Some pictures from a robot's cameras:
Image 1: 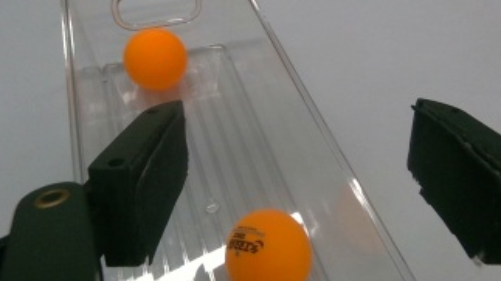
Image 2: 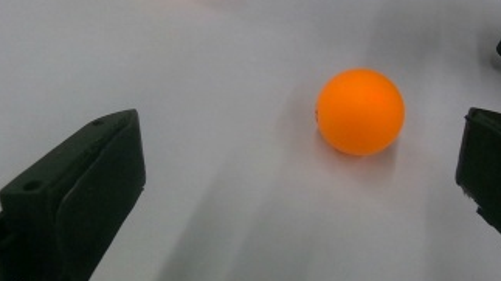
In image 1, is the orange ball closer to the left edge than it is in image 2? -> Yes
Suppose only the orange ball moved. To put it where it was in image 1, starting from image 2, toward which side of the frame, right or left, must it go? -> Left
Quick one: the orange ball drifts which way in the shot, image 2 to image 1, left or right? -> Left
